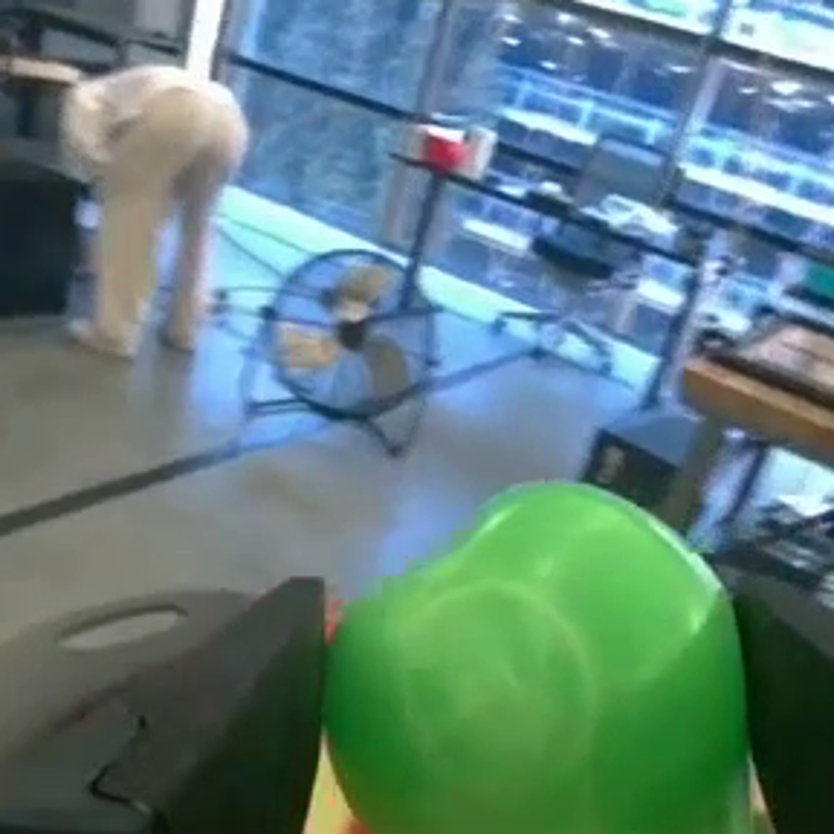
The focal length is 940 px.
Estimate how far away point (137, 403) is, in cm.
288.1
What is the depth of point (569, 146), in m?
4.356
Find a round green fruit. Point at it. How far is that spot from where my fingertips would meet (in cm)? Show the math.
Where the fingertips would meet: at (544, 622), depth ≈ 11.0 cm
Round green fruit: at (540, 693), depth ≈ 8.8 cm
Ahead = object depth − fingertip depth = 8.8 − 11.0 = -2.2 cm
Right of the fingertips ≈ -0.2 cm
Down from the fingertips ≈ 0.3 cm
Straight-line distance = √(ahead² + right² + down²) = √((-2.2)² + (-0.2)² + 0.3²) = 2.2 cm
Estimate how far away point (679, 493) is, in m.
1.726
